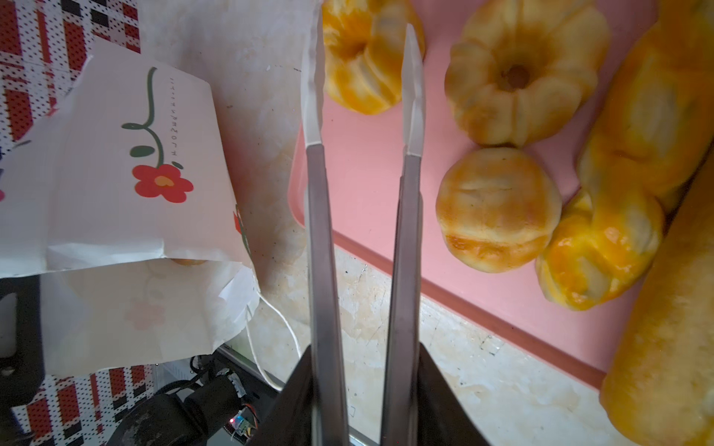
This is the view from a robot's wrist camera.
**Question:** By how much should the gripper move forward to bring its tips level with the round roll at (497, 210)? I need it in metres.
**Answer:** Roughly 0.076 metres.

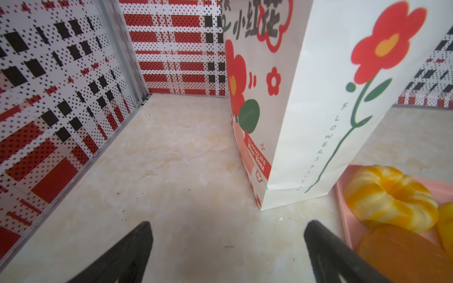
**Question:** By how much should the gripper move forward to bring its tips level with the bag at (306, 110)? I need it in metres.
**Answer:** Roughly 0.055 metres.

